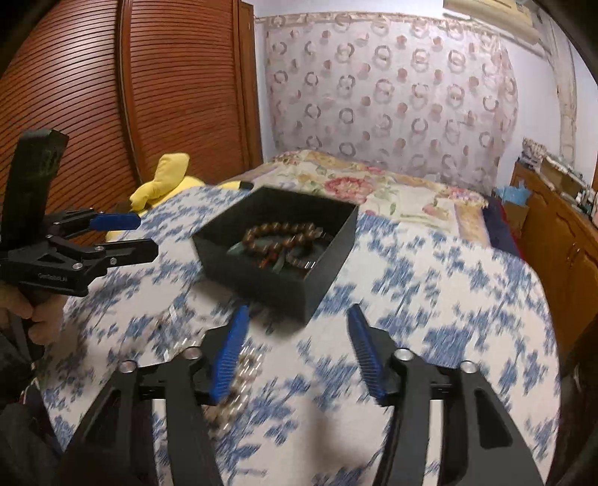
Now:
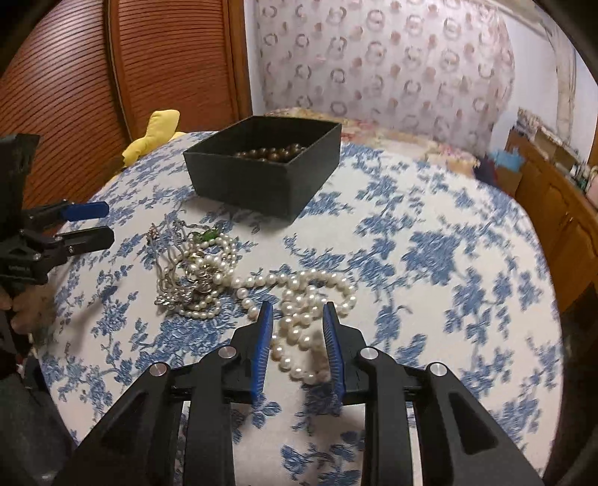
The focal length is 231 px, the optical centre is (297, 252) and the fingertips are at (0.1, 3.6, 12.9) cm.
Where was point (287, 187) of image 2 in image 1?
[302, 300]
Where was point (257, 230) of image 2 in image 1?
[271, 331]
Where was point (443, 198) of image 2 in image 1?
[458, 280]
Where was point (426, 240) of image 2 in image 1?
[439, 338]
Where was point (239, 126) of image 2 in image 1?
[249, 200]
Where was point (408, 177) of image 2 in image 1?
[424, 257]
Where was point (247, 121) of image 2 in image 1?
[257, 194]
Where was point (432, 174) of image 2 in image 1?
[449, 250]
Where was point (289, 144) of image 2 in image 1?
[303, 222]
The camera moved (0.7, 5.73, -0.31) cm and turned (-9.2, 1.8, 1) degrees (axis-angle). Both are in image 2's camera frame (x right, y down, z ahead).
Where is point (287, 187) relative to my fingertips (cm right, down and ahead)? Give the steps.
Same point in image 1: (302, 300)
Lens distortion: small
Without the rotation = (302, 300) rotated by (9.2, -1.8, -1) degrees = (295, 262)
Disparity in y = 262 − 187 = 75 px
Pixels from centre = 262 − 252 = 10 px
Depth = (focal length × move down − pixels from centre × move ahead) / disparity = (231 × 5.73 − 10 × (-0.31)) / 75 = (1323.63 − (-3.1)) / 75 = 1326.73 / 75 = 17.7 cm
Right of the camera ≈ -0.8 cm
Down from the camera ≈ -5.1 cm
Offset = (right, down, depth) − fingertips = (-0.8, -5.1, 17.7) − (0.1, 3.6, 12.9) = (-0.9, -8.7, 4.8) cm
Between the fingers? no
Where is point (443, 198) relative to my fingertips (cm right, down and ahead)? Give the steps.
Same point in image 1: (458, 280)
Lens distortion: too large to triangulate
Depth by eye ≈ 22.6 cm
Right of the camera ≈ 17.0 cm
Down from the camera ≈ -6.3 cm
Offset = (right, down, depth) − fingertips = (17.0, -6.3, 22.6) − (0.1, 3.6, 12.9) = (16.9, -9.9, 9.7) cm
Between the fingers? no
